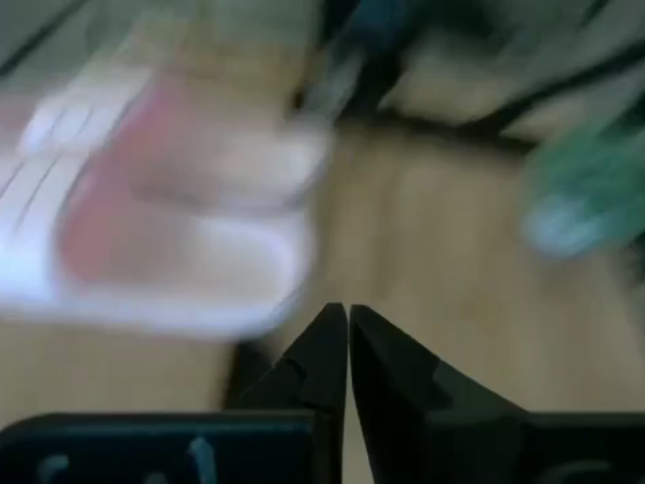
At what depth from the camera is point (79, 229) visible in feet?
0.782

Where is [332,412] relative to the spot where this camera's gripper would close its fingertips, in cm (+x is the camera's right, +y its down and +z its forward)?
(-0.5, 0.3, -5.2)

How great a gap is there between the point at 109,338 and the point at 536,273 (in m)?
0.402

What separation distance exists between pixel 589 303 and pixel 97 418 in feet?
1.632

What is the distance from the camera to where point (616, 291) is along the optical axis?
45.4cm

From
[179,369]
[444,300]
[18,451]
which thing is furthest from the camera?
[444,300]

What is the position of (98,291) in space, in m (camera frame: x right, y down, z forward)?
(-0.123, 0.027, 0.233)

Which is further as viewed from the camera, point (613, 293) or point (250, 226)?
point (613, 293)

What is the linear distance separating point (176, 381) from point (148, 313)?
39mm

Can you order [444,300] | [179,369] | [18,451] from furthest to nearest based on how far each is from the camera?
[444,300] → [179,369] → [18,451]

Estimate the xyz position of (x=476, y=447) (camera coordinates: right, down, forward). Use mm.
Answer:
(15, 20, 43)

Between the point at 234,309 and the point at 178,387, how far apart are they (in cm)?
5.0

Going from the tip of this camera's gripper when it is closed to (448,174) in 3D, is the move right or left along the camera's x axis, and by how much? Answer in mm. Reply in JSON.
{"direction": "right", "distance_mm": 141}

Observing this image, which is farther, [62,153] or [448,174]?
[448,174]

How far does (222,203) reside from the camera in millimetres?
275

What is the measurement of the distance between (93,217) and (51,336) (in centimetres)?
7.0

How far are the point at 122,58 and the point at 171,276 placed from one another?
253 mm

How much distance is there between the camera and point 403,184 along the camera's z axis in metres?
0.498

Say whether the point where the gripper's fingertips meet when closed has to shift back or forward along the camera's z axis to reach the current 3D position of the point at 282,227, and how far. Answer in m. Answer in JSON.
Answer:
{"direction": "forward", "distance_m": 0.161}

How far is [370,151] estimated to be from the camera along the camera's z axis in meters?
0.519

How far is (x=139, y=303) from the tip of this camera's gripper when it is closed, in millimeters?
164

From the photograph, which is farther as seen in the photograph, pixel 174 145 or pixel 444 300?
pixel 444 300

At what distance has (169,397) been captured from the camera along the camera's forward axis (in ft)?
0.738

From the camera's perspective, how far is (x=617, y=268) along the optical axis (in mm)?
472

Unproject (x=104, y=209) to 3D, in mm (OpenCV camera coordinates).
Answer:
(-132, -20, 257)

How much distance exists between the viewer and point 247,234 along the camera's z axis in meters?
0.264

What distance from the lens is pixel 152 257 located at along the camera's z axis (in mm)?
247
